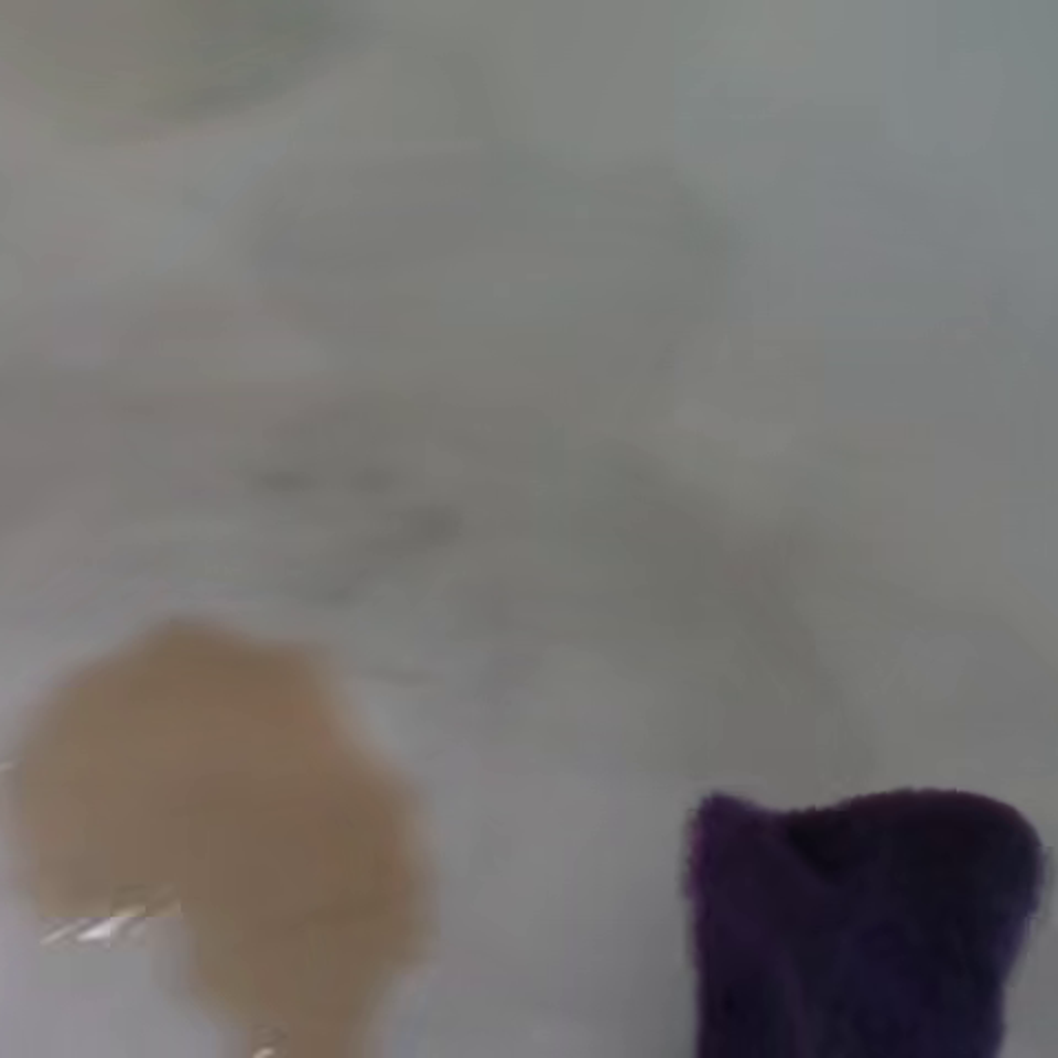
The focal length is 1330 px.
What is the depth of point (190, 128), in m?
0.309
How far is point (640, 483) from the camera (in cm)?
27.6
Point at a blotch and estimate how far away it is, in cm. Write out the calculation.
Pixel: (217, 849)
Endpoints: (45, 699), (419, 948)
Apparent size = sqrt((419 - 45)^2 + (948 - 699)^2) = 449 px
Physical size: about 8.5 cm
Distance from the camera = focal length * physical size / apparent size = 1330 * 8.5 / 449 = 25.2 cm
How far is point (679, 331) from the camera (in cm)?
29.2
